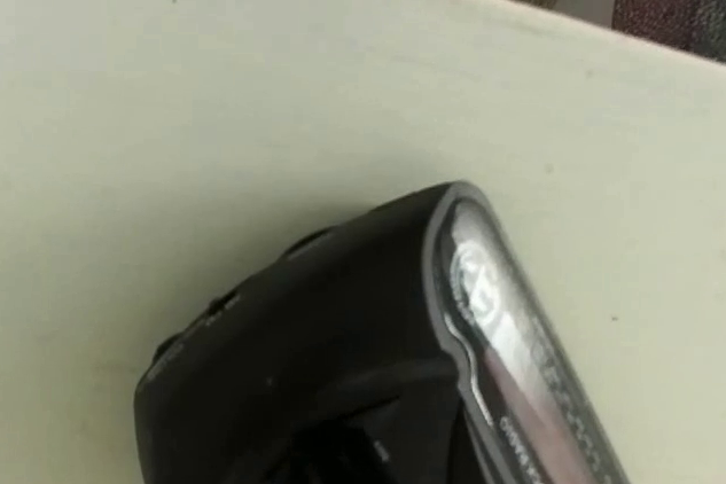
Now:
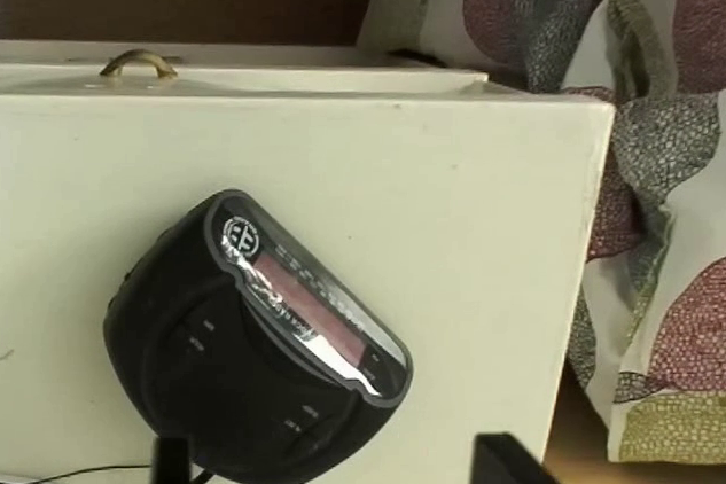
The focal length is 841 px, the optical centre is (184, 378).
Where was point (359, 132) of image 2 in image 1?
[715, 132]
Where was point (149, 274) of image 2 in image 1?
[275, 319]
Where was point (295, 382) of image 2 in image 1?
out of view
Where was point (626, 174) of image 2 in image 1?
out of view
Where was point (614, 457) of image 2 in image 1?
out of view
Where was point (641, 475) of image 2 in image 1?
out of view
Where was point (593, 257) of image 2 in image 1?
out of view
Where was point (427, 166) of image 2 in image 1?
out of view
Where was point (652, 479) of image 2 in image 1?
out of view
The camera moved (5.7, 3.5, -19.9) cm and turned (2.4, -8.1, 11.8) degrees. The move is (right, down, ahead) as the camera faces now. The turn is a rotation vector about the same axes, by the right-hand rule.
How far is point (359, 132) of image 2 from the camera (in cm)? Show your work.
Match in image 1: (715, 132)
Lens distortion: small
With the camera's turn undone = (715, 132) rotated by (-2.4, 8.1, -11.8) degrees = (821, 22)
Disparity in x = 821 − 359 = 462 px
Pixels from centre = 821 − 184 = 637 px
Depth = (focal length × move right − pixels from centre × move ahead) / disparity = (841 × 5.7 − 637 × (-19.9)) / 462 = (4793.7 − (-12676.3)) / 462 = 17470 / 462 = 37.8 cm
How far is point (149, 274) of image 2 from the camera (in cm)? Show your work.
Match in image 1: (275, 319)
Lens distortion: small
With the camera's turn undone = (275, 319) rotated by (-2.4, 8.1, -11.8) degrees = (386, 323)
Disparity in x = 386 − 149 = 237 px
Pixels from centre = 386 − 184 = 202 px
Depth = (focal length × move right − pixels from centre × move ahead) / disparity = (841 × 5.7 − 202 × (-19.9)) / 237 = (4793.7 − (-4019.8)) / 237 = 8813.5 / 237 = 37.2 cm
